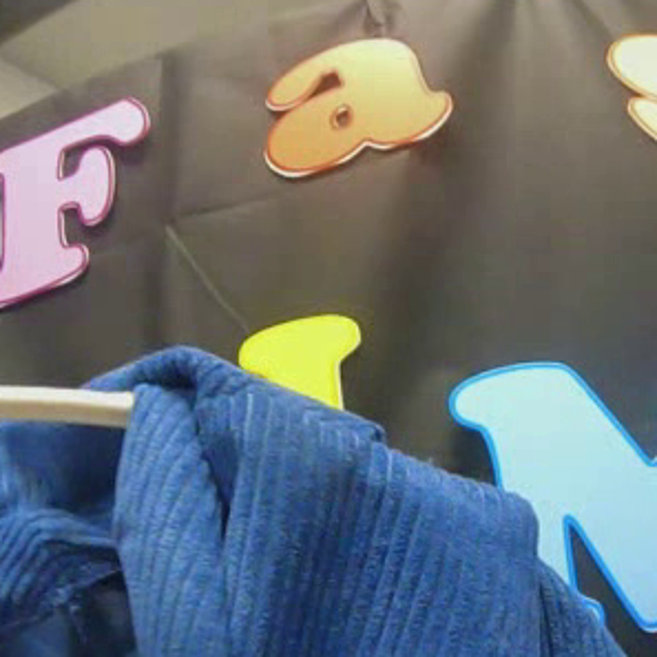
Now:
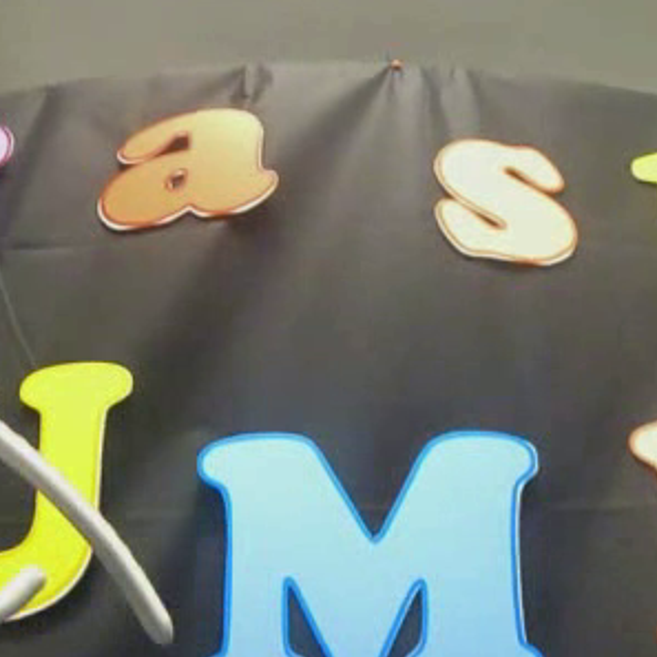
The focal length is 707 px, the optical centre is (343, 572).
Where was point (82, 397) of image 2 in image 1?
[309, 354]
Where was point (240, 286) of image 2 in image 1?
[445, 216]
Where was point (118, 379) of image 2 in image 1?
[343, 330]
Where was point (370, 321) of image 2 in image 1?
[598, 232]
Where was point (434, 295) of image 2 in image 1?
[654, 197]
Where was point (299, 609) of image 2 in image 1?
[583, 547]
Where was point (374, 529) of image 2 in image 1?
[651, 453]
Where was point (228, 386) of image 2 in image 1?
[461, 321]
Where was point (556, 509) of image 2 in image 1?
out of view
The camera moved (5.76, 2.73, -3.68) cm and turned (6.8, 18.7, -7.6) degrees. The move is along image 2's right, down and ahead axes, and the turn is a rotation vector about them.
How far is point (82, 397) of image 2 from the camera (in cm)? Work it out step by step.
In image 1: (309, 354)
Lens distortion: too large to triangulate
Estimated depth ~ 73.5 cm
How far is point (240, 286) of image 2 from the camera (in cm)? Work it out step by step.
In image 1: (445, 216)
Lens distortion: too large to triangulate
Estimated depth ~ 76.0 cm
